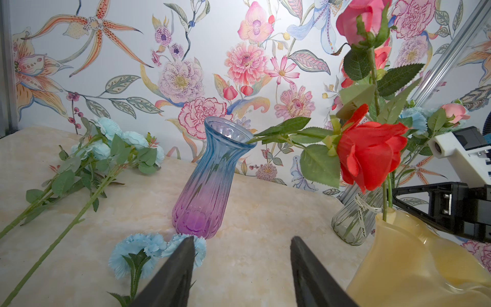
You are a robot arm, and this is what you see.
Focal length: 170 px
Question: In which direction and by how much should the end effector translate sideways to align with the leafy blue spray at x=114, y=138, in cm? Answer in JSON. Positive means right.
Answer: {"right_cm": -28.3}

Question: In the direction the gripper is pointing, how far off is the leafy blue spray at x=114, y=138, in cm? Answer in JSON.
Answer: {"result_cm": 28.5}

